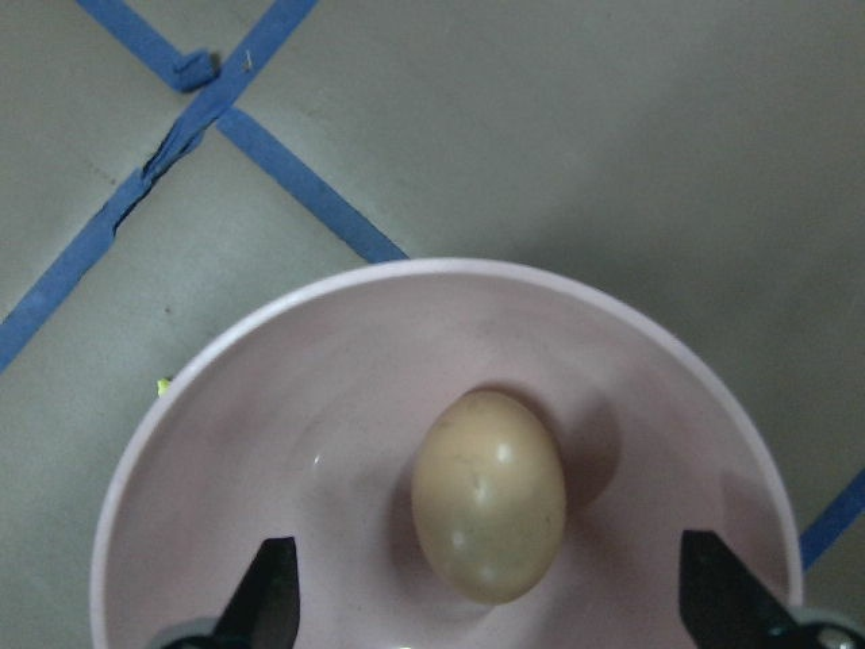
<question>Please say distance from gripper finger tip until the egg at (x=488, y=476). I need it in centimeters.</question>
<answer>About 1.9 centimeters</answer>
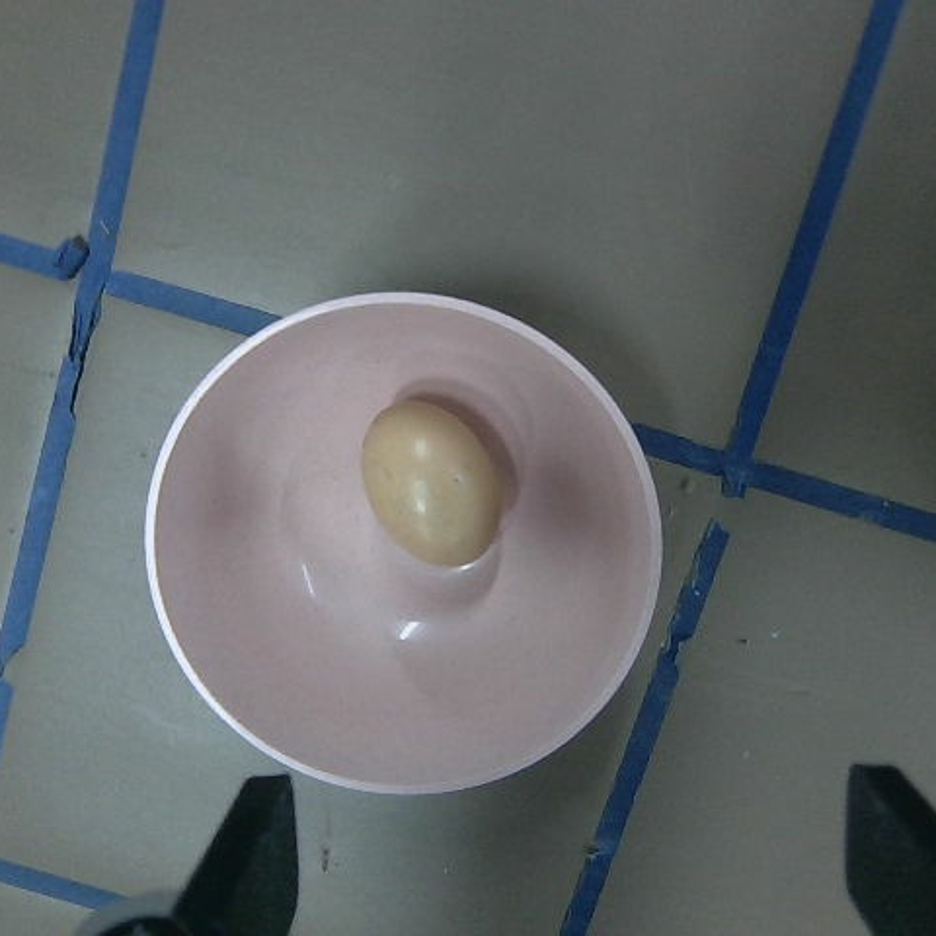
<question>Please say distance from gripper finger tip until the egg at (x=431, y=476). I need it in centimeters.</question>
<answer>About 13.7 centimeters</answer>
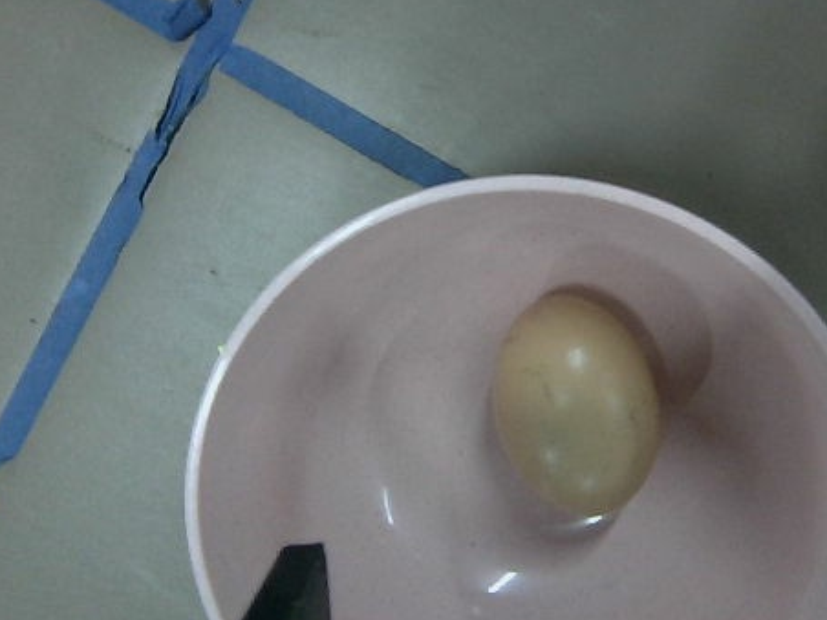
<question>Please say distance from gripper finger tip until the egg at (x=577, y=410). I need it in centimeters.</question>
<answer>About 5.1 centimeters</answer>
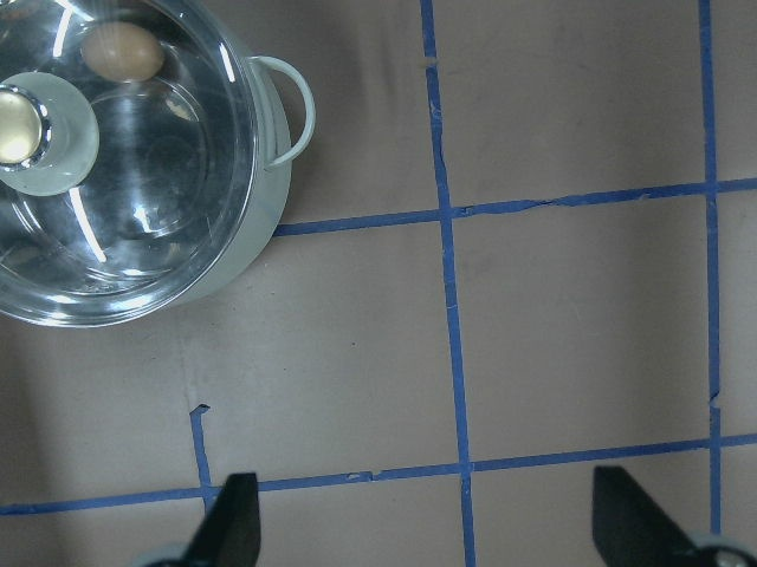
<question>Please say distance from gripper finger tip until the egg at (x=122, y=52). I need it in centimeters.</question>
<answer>About 38.4 centimeters</answer>
